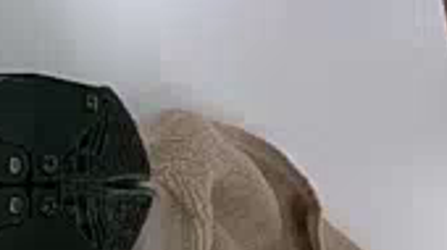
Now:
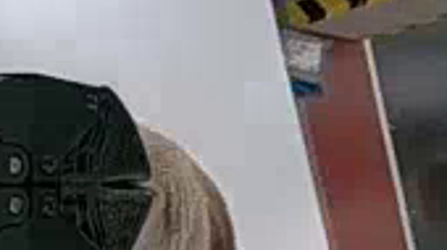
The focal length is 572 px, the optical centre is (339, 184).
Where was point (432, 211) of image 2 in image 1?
out of view
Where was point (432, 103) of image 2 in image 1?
out of view
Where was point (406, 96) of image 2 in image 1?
out of view
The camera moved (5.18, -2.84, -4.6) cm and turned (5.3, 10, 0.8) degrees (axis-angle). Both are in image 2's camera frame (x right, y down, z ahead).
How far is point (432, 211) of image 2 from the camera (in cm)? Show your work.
Same point in image 1: out of view, so can't triangulate
Depth ≈ 381.5 cm
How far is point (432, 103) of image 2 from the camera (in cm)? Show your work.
Same point in image 1: out of view, so can't triangulate
Depth ≈ 427.7 cm
